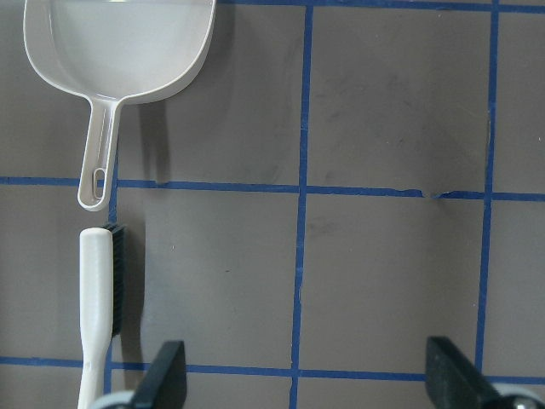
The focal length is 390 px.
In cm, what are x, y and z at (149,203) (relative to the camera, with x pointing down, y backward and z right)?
(0.2, -50.9, -16.6)

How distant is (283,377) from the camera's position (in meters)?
0.512

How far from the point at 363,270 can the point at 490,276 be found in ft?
0.538

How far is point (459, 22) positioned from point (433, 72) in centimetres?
7.2

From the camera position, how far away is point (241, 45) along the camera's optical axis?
0.502m

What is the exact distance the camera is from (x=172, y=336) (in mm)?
513

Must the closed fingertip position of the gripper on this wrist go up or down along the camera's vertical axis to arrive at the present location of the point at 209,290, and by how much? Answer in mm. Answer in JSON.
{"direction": "down", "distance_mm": 54}

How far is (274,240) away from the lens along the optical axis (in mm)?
507

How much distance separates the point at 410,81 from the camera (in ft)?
1.638

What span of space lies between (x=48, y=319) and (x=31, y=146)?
228 millimetres

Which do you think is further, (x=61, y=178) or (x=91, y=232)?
(x=61, y=178)

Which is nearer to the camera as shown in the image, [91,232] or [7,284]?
[91,232]

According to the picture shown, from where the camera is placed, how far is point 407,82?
0.499 metres

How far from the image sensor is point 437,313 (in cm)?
50.6

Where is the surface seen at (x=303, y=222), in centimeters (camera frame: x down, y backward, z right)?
(2.7, -50.6, 3.3)

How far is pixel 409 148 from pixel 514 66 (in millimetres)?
169

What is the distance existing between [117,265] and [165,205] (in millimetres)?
94

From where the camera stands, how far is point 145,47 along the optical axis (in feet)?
1.652

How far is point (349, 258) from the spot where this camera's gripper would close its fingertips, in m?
0.356

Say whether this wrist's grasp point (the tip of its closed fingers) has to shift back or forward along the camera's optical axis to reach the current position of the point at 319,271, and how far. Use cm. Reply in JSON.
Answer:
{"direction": "forward", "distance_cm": 34.8}

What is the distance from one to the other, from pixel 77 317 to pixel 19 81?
12.42 inches

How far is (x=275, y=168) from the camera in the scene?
505 millimetres

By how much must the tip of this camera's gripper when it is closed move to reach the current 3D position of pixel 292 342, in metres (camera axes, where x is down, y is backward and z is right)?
(0.123, -0.351, 0.008)

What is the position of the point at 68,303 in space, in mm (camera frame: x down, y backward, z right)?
(133, -514, -274)
